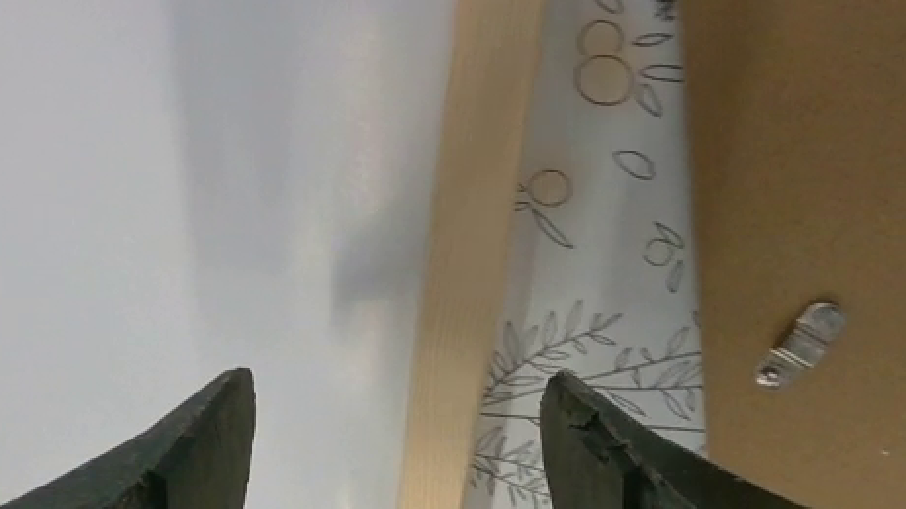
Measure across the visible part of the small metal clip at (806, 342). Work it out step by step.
Real span ≈ 2.2 cm
Opposite edges: (767, 387), (838, 306)
Span in the image = √((838 - 767)² + (387 - 306)²) = 108 px
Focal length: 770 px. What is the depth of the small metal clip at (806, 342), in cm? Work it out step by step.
Depth = focal length · real span / span in the image = 770 · 2.2 / 108 = 15.7 cm
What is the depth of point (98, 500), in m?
0.086
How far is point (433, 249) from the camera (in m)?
0.172
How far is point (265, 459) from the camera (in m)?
0.208
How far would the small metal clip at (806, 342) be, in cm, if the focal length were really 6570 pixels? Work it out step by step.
Depth = focal length · real span / span in the image = 6570 · 2.2 / 108 = 133.8 cm
